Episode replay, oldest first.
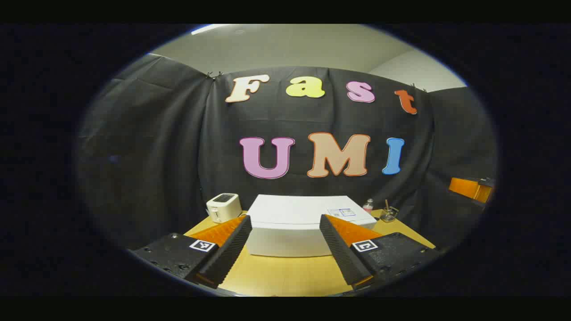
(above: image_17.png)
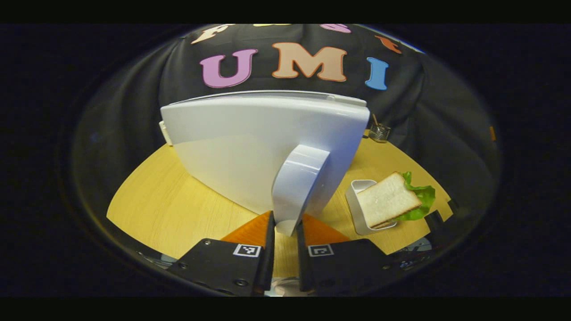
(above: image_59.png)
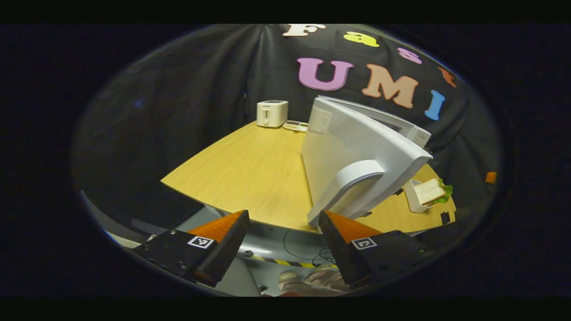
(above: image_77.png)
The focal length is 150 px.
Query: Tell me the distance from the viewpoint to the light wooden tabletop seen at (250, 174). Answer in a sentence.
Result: The range from the camera to the light wooden tabletop seen at (250, 174) is 37.3 centimeters.
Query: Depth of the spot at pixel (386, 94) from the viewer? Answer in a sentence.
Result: Seen from the camera, the spot at pixel (386, 94) lies at a depth of 56.1 centimeters.
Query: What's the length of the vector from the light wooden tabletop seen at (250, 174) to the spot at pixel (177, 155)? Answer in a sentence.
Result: A straight line from the light wooden tabletop seen at (250, 174) to the spot at pixel (177, 155) would be 47.7 centimeters long.
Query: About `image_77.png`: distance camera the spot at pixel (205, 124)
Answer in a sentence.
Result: The camera sees the spot at pixel (205, 124) at a depth of 64.7 centimeters.
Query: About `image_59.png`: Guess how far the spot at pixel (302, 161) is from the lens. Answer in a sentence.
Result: The depth at the spot at pixel (302, 161) is 8.1 centimeters.
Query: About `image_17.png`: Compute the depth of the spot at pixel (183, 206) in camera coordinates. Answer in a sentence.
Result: Measured from the camera, the spot at pixel (183, 206) is 65.7 centimeters away.
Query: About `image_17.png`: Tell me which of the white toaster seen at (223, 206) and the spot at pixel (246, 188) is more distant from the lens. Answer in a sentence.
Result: Of the two, the white toaster seen at (223, 206) and the spot at pixel (246, 188), the farther is the spot at pixel (246, 188).
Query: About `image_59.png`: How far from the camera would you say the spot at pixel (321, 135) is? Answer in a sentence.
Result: The estimated depth of the spot at pixel (321, 135) from the camera is 8.3 centimeters.
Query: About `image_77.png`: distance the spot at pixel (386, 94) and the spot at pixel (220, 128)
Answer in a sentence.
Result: Taking depth into account, the spot at pixel (386, 94) and the spot at pixel (220, 128) are 99.1 centimeters apart.
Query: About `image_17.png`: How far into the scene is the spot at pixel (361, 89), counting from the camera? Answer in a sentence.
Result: The distance from the camera to the spot at pixel (361, 89) is 69.7 centimeters.
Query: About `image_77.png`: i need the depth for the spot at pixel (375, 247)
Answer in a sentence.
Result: In camera coordinates, the spot at pixel (375, 247) has a depth of 6.1 centimeters.
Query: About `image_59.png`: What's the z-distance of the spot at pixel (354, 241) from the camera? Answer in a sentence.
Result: The camera is separated from the spot at pixel (354, 241) by 7.0 centimeters.
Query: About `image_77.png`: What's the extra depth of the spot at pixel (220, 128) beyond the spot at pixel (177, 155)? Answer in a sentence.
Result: The depth of the spot at pixel (220, 128) exceeds that of the spot at pixel (177, 155) by 19.6 centimeters.
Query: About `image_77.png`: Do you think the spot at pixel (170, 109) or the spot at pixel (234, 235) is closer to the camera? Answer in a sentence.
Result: Checking the spot at pixel (170, 109) against the spot at pixel (234, 235), the one with less depth is the spot at pixel (234, 235).
